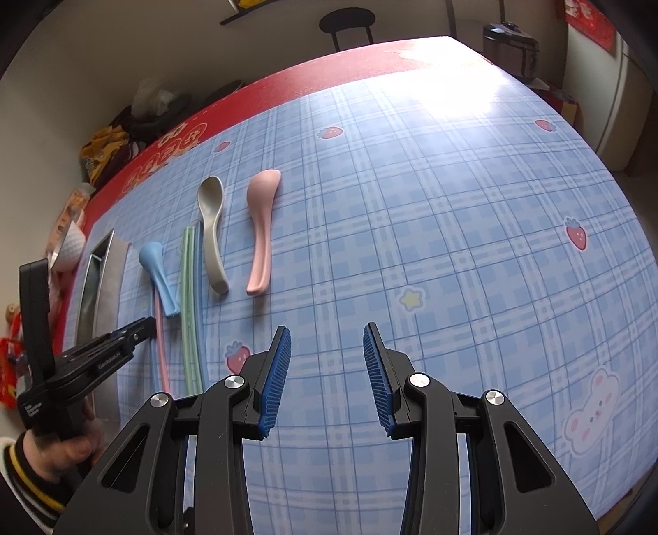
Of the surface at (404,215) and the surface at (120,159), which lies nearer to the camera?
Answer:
The surface at (404,215)
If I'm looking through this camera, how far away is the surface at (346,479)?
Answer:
12.2 cm
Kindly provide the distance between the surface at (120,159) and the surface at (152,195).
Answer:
64.8 cm
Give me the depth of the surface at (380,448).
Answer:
12.6 cm
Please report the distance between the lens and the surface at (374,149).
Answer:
22.6 cm
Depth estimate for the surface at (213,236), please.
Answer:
21.9 cm
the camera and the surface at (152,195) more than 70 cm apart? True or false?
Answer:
False
